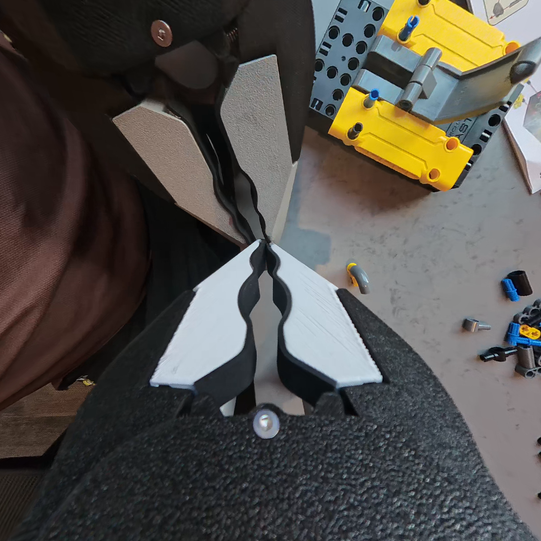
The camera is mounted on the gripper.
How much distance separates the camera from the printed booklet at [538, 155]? The depth is 15.2 cm.
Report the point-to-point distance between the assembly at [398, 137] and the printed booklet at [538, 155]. I'd say 10.4 cm.
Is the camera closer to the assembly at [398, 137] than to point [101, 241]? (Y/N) Y
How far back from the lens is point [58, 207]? Roughly 17.5 cm from the viewpoint.
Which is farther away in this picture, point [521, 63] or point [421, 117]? Point [421, 117], I'd say.
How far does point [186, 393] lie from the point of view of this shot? 6.1 cm from the camera.
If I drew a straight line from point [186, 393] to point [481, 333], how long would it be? Estimated: 21.3 cm.
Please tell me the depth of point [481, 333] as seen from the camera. Roughly 18.0 cm from the viewpoint.
